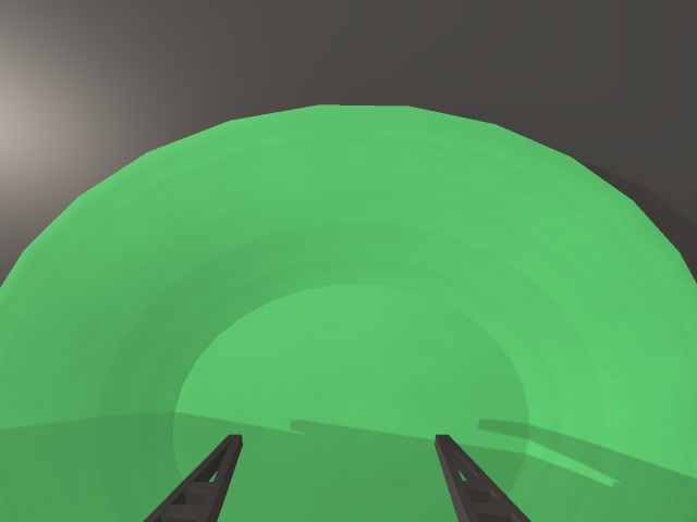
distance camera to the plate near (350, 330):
0.10 m
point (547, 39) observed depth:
0.09 m
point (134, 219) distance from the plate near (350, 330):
0.07 m
